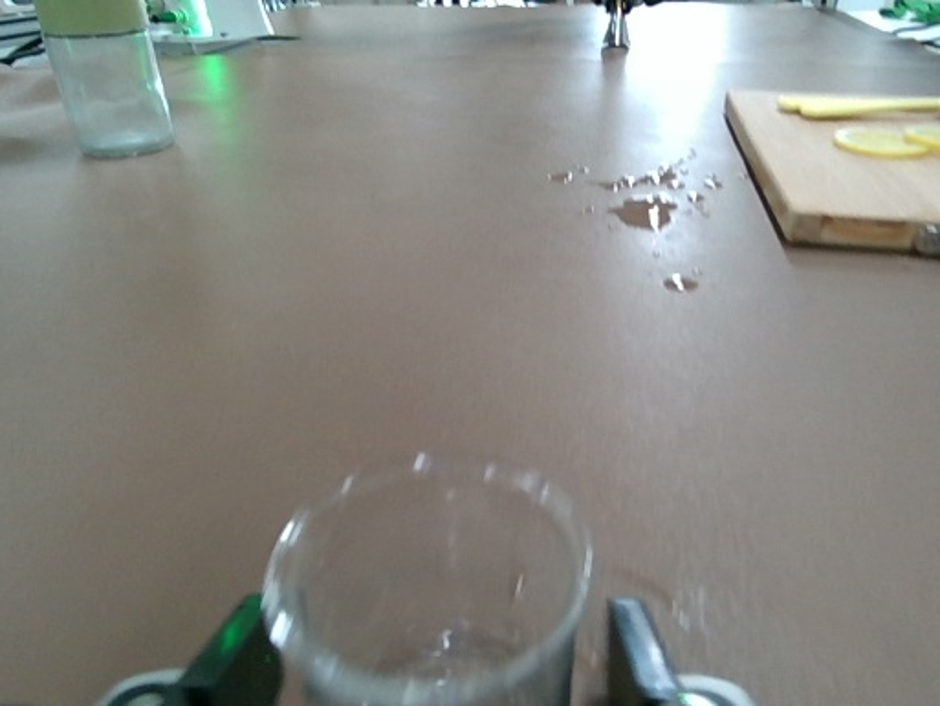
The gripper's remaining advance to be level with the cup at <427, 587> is 0.007 m.
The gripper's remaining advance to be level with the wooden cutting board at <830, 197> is 0.225 m.
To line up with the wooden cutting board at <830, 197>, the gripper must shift right.
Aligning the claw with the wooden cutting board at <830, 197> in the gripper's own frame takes 0.191 m to the right and 0.124 m up.
